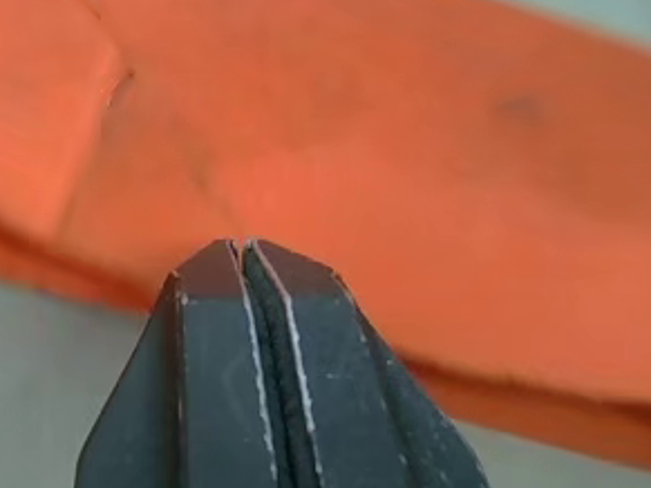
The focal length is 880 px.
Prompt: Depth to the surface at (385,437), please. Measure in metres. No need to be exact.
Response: 0.07

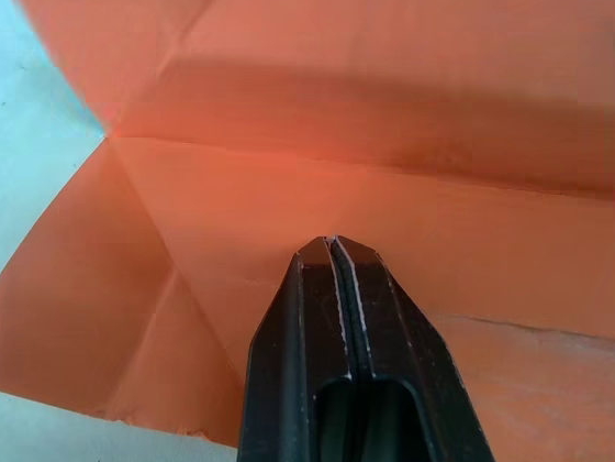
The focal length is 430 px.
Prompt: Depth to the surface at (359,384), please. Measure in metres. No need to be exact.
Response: 0.06

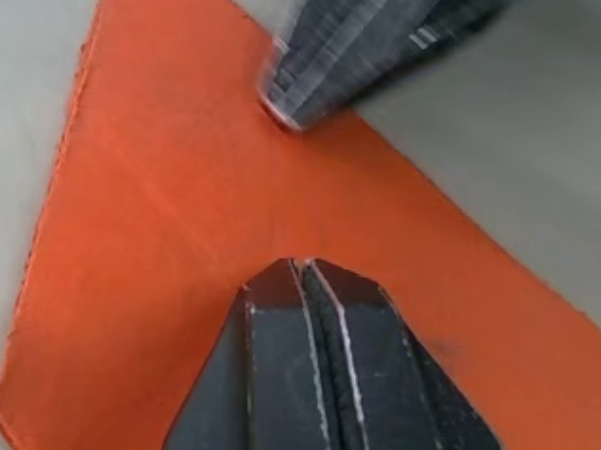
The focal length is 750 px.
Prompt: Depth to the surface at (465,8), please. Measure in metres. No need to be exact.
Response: 0.10

